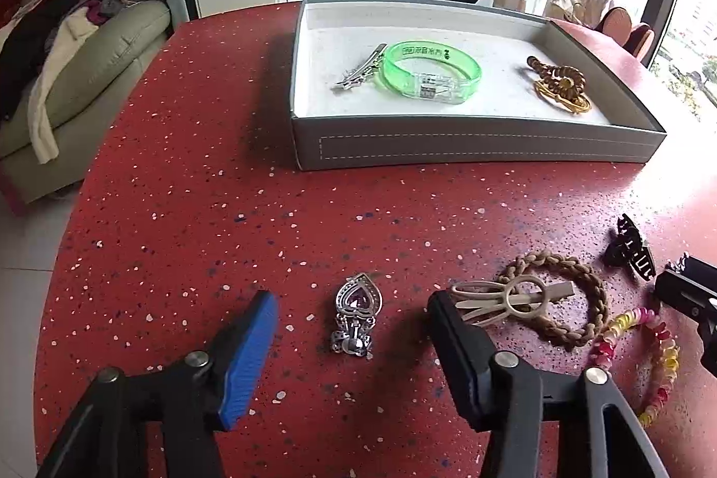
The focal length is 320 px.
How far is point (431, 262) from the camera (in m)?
0.139
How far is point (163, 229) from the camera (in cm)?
15.0
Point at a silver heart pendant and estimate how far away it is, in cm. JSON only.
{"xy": [355, 320], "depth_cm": 11.1}
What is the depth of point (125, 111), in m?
0.218
